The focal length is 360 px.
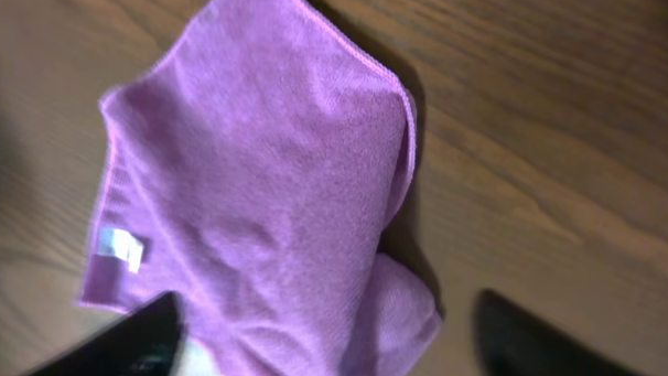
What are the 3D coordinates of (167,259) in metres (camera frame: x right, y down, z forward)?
(-0.120, 0.052, 0.253)

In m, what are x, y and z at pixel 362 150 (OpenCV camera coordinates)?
(0.017, -0.023, 0.217)

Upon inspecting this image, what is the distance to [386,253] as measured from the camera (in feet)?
0.748

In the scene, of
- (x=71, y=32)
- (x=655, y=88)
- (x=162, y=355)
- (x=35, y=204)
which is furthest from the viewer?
(x=35, y=204)

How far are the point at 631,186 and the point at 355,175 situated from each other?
15.2 cm

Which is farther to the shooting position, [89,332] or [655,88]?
[89,332]

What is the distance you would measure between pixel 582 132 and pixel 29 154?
372 mm

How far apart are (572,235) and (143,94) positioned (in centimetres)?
27.7

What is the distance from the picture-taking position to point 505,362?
0.081m

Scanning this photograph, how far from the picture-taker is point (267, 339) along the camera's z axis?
0.748ft

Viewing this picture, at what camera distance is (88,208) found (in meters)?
0.259

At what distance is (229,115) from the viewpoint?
0.229 meters

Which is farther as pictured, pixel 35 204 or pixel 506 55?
pixel 35 204

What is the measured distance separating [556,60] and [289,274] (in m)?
0.196

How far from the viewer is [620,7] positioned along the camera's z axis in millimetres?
189

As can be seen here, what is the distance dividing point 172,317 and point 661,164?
247mm

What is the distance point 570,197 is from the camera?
8.12 inches

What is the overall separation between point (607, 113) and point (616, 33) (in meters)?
0.041

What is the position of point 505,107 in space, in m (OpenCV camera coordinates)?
(0.097, -0.046, 0.204)

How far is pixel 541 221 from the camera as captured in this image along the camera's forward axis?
0.690ft

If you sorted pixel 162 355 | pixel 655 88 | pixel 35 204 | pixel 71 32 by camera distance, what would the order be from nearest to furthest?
pixel 162 355 < pixel 655 88 < pixel 71 32 < pixel 35 204

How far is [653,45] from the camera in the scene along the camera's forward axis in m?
0.189

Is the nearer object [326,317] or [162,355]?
[162,355]
